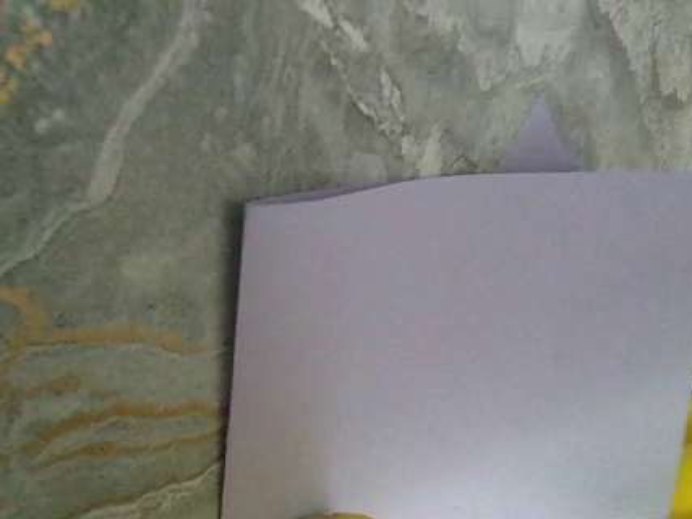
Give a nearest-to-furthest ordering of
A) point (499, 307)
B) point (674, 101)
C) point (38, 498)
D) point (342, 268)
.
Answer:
point (38, 498)
point (342, 268)
point (499, 307)
point (674, 101)

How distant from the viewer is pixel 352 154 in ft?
0.25

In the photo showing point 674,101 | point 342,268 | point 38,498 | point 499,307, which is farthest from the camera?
point 674,101

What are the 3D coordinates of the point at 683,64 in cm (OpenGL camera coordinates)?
(8.5, 4.9, -16.8)

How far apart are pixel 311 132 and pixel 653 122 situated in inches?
4.86

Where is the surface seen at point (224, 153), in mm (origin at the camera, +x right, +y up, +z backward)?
(-12, 10, -61)

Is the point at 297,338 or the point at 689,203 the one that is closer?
the point at 297,338

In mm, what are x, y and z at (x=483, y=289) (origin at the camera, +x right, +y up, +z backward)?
(20, -5, -94)

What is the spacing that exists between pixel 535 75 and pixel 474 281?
0.124 ft

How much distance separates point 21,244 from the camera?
0.157ft

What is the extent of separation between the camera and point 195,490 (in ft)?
0.23

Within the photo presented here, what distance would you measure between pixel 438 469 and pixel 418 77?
57 millimetres

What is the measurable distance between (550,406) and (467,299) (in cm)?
2.9

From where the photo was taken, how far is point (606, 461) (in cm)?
11.7

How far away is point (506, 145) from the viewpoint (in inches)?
4.13

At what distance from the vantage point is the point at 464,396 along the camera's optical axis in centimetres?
9.6

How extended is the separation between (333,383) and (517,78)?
5.7 centimetres

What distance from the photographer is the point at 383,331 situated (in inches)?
3.26

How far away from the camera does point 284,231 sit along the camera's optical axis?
0.07 m

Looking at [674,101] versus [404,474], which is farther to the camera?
[674,101]

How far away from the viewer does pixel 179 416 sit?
0.212ft

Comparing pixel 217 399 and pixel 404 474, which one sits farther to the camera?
pixel 404 474

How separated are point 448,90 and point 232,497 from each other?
2.35 inches
